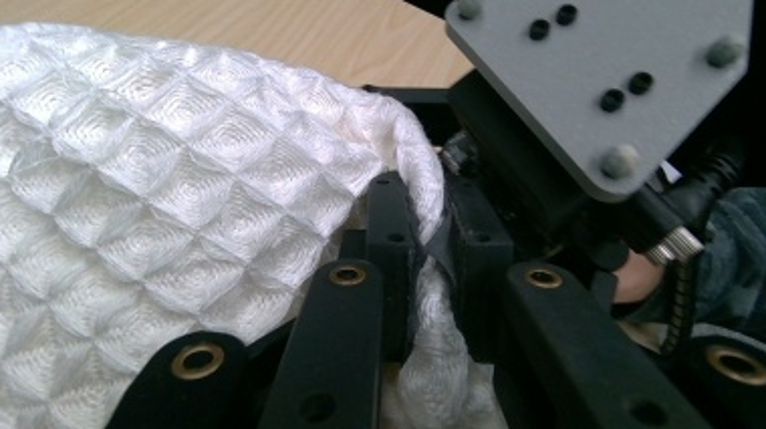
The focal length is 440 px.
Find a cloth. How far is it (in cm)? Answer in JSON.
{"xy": [752, 264], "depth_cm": 22.7}
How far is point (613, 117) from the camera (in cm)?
8.3
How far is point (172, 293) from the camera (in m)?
0.109
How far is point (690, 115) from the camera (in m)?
0.080
